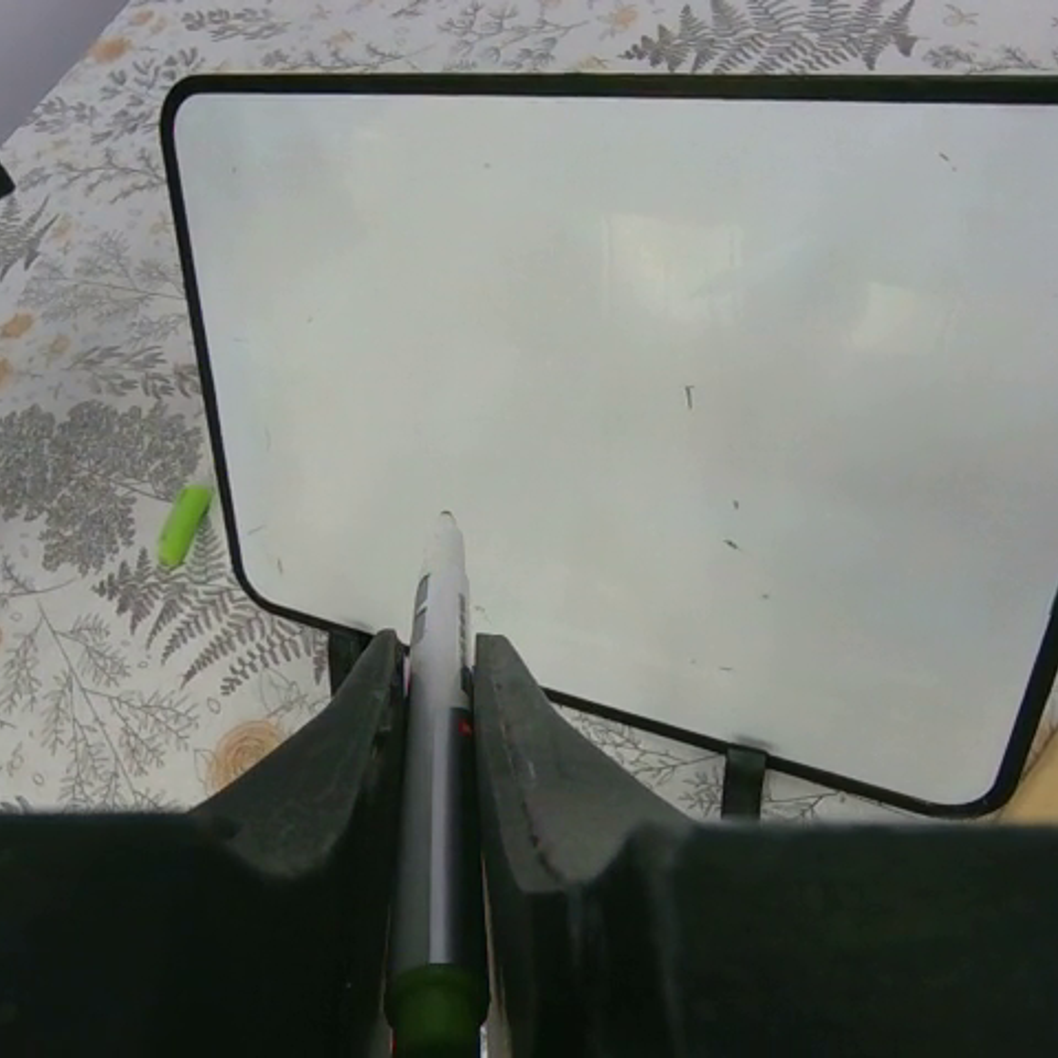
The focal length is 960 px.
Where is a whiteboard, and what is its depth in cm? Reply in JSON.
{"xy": [697, 375], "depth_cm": 27.1}
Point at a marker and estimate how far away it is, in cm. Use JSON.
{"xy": [441, 591], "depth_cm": 16.9}
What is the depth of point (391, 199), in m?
0.29
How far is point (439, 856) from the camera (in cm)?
9.3
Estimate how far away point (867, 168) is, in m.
0.23
